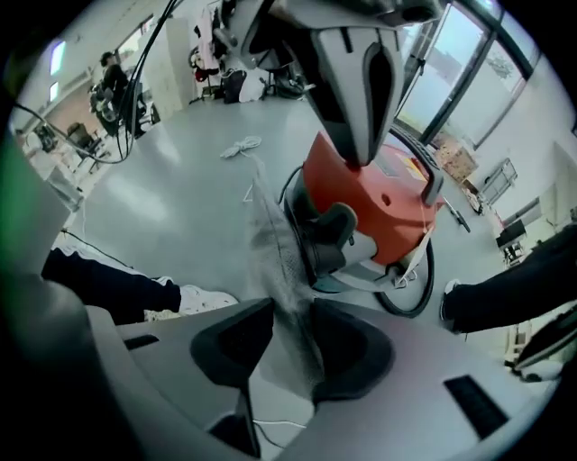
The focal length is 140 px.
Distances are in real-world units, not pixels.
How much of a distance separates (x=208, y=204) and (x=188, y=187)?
0.632ft

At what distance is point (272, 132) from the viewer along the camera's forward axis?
0.912 metres

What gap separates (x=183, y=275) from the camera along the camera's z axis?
1.445 feet

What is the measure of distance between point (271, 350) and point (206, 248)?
0.456 meters

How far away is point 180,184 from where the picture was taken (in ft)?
2.018

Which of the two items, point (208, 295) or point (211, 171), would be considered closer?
point (208, 295)

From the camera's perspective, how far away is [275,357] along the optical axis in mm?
369

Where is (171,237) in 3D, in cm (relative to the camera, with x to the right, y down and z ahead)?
(-53.3, 2.3, 49.3)

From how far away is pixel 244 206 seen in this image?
60.2 cm

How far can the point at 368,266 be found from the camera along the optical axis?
16.0 cm

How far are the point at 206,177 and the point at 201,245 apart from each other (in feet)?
1.299

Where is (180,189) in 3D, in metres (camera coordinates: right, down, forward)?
(-0.598, -0.229, 0.600)

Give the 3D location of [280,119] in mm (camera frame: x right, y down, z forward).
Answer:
(-102, -1037, 1044)

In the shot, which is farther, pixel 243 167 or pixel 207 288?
pixel 243 167

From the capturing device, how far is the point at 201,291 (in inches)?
16.29

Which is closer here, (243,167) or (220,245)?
(220,245)

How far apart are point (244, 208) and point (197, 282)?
1.198 feet

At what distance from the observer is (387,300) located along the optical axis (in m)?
0.452

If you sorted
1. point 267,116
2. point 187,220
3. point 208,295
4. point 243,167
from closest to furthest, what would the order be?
point 208,295 < point 187,220 < point 243,167 < point 267,116

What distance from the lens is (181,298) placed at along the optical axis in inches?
14.41

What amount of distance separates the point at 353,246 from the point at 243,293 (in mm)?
444

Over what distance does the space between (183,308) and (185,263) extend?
7.23 inches

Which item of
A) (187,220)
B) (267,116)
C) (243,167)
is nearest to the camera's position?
(187,220)
